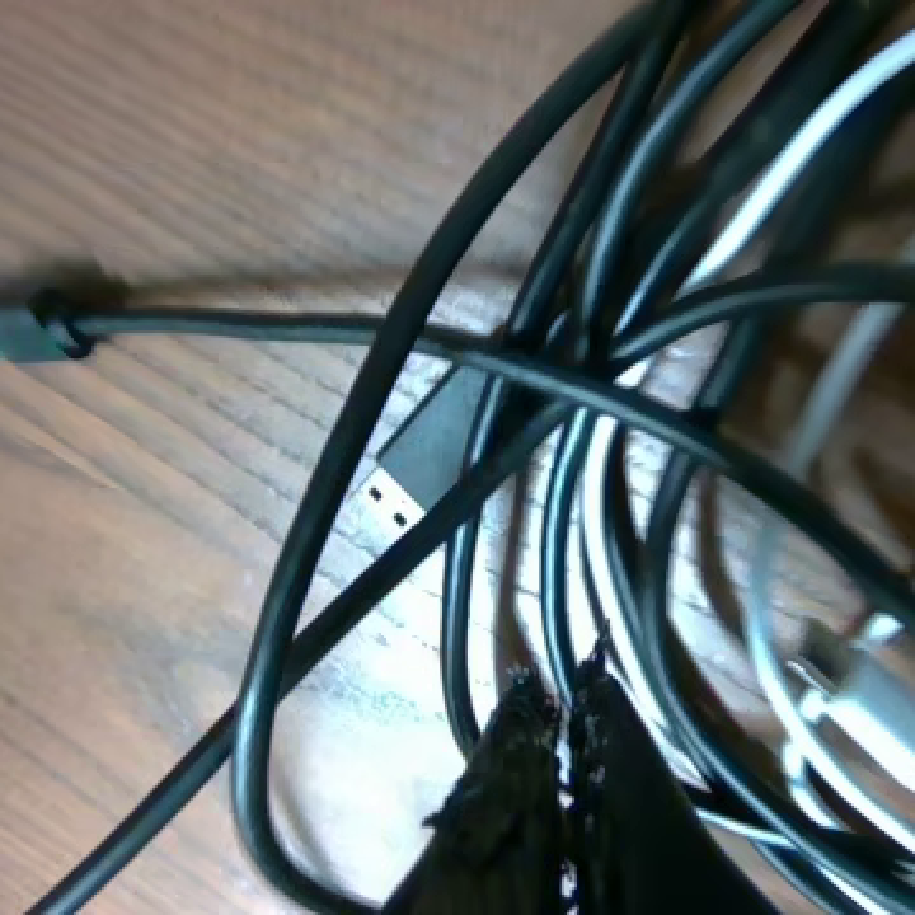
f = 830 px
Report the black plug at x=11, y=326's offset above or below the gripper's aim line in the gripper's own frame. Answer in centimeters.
up: 3.0 cm
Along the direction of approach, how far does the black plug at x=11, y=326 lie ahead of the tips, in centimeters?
about 7.4 cm
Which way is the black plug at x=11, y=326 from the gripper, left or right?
left
